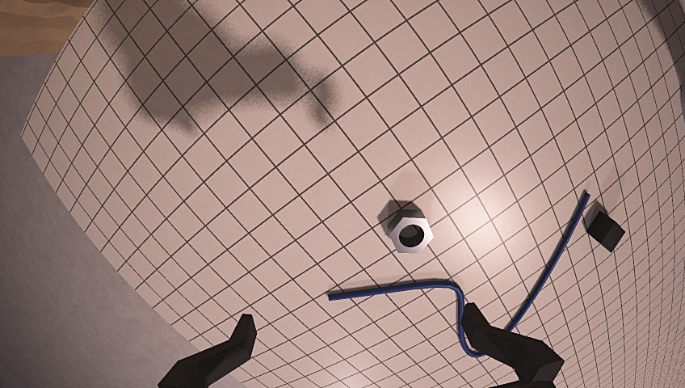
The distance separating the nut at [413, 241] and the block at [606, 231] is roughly 20.2 cm.
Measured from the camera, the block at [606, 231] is 24.0 cm away.
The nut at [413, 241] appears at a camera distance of 26.3 cm.
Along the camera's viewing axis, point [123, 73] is 22.4 cm out.
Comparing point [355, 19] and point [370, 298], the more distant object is point [370, 298].
